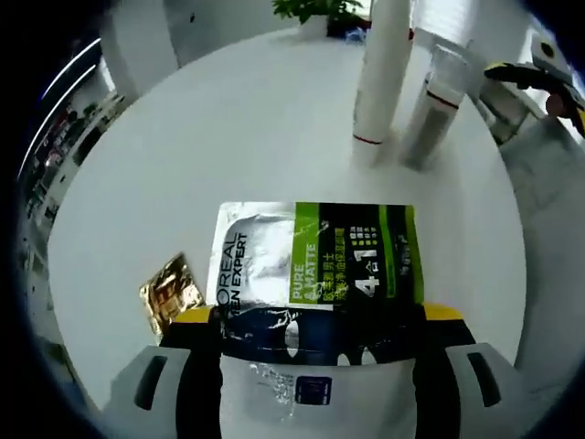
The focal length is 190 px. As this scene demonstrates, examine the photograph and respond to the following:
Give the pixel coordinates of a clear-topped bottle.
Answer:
(439, 101)

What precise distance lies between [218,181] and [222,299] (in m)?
0.108

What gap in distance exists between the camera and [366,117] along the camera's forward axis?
12.0 centimetres

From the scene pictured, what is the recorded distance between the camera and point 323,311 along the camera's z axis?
11.4cm

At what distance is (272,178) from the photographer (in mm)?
164

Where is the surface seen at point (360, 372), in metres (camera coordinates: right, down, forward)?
(0.032, 0.095, 0.096)

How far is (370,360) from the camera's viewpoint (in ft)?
0.322

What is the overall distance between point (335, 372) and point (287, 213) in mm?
118

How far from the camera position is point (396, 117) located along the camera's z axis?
21.3cm

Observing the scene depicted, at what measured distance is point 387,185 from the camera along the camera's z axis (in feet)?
0.526

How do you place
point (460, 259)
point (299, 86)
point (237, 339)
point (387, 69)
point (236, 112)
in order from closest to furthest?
point (387, 69) → point (237, 339) → point (460, 259) → point (236, 112) → point (299, 86)

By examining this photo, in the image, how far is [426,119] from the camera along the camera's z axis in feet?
0.380

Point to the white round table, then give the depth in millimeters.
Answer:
(228, 137), 196 millimeters

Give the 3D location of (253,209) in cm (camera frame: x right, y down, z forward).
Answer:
(-4.6, -1.2, 14.9)

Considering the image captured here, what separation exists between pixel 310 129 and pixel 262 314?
186 mm

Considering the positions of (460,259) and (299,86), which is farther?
(299,86)

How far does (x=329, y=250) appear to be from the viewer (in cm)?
13.1

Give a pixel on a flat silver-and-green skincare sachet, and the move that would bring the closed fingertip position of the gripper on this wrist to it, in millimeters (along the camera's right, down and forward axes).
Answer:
(316, 261), offset (6, -27, 3)

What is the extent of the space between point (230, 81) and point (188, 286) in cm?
39.1

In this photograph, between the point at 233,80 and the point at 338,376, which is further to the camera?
the point at 233,80

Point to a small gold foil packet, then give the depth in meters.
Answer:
(170, 293), 0.118 meters

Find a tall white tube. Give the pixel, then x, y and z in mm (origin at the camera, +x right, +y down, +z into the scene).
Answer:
[384, 73], at (45, -93, 86)
